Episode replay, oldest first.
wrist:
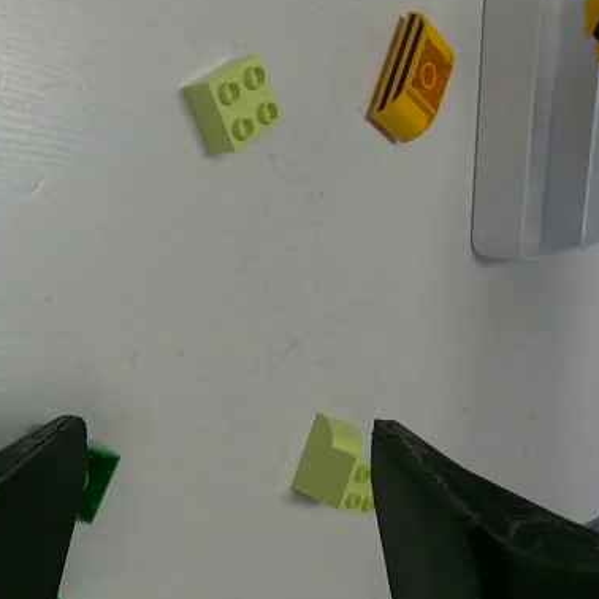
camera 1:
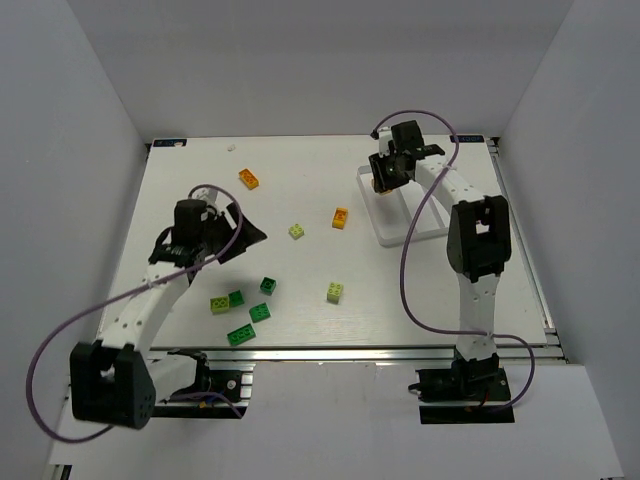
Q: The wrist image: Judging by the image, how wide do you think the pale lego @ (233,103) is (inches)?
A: 1.4 in.
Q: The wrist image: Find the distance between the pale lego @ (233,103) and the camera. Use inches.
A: 10.6 in.
